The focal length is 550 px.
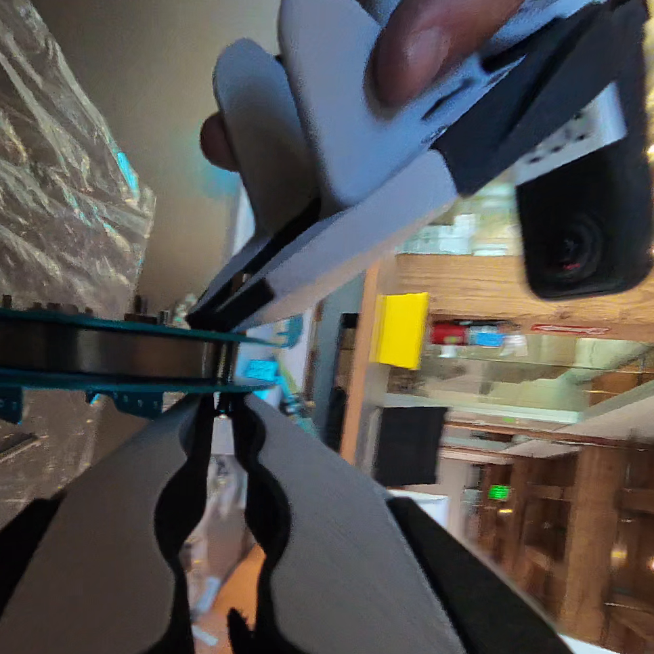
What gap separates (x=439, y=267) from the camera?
2790mm

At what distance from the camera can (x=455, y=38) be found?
15.0cm

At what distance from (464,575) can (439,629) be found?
0.45 inches

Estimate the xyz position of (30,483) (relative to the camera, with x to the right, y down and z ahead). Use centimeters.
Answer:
(-12.7, 6.8, 20.9)

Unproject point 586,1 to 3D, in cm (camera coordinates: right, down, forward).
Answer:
(6.5, -8.1, 18.3)

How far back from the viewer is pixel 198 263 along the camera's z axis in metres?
0.377

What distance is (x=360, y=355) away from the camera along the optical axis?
135.4cm

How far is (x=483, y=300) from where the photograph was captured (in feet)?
8.912

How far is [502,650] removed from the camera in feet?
0.218

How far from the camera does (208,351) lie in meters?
0.121

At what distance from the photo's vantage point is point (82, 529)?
0.077 m

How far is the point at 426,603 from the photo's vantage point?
0.072 metres

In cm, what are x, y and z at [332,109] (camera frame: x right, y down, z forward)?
(-0.1, -4.7, 14.2)
